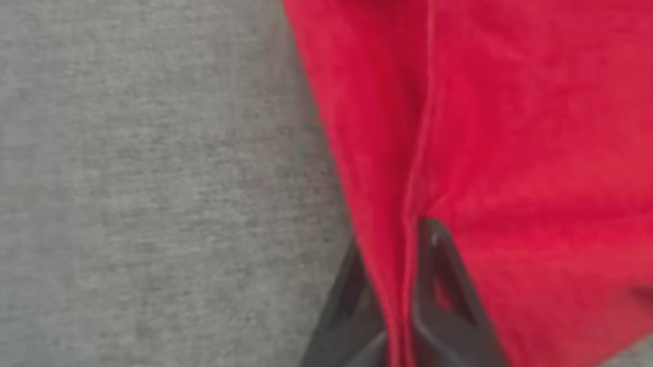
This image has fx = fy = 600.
Operator: Can you tell if point 574,15 is closer to the camera than point 200,168? Write 1 for yes and 0 for no.
Robot: 0
Operator: how far is it point 55,99 to point 496,9
(Unit: cm)
Robot: Estimated: 9.1 cm.
Operator: Tell me the distance between the camera and point 110,28. (Unit: cm)
Robot: I'd say 12.6 cm.
Operator: If you stretched a string from point 200,168 straight to point 230,107, how long would it be (cm)?
Robot: Roughly 1.4 cm in a straight line.
Operator: Report the depth value at point 496,9. (Unit: cm)
Robot: Point 496,9 sits about 12.9 cm away.
Operator: how far away is point 55,99 from the camera in this shot
(Unit: cm)
Robot: That's 11.7 cm.
Operator: What is the true 3D distance from point 574,15 to point 110,28 (cm)?
Robot: It comes to 10.1 cm.
